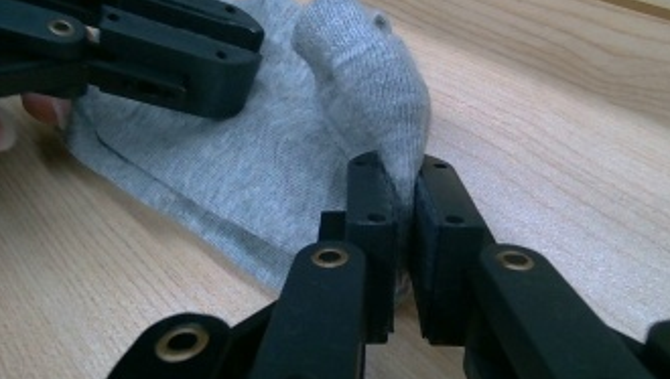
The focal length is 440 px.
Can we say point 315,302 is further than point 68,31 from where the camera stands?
No

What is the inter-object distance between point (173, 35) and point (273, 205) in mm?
46

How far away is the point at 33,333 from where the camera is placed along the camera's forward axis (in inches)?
5.30

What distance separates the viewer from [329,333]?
0.175ft

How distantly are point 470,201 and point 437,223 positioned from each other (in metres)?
0.011

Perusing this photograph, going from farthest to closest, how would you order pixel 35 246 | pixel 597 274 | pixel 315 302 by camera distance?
pixel 35 246 → pixel 597 274 → pixel 315 302

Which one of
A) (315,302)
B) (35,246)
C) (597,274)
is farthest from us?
(35,246)

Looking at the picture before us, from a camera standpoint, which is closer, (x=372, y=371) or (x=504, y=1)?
(x=372, y=371)

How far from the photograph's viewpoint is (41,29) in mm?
103

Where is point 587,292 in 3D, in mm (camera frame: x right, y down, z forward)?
(59, 24, 100)

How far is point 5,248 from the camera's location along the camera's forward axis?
15.5 cm

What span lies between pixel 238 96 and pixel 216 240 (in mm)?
40

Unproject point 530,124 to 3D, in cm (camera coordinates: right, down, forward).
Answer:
(5.8, -1.9, 12.6)

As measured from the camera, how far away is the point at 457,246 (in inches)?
2.79

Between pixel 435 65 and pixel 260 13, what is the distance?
6.7cm

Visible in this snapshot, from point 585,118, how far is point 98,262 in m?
0.153

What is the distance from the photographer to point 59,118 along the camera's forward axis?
167 millimetres

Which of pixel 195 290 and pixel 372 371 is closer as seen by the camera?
pixel 372 371

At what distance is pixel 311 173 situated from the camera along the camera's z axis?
0.368ft

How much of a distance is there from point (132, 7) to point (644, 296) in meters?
0.142

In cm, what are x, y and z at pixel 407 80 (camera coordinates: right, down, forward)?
(1.5, -2.3, 8.9)

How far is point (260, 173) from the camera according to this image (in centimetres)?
11.9

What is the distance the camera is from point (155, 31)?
4.07 inches
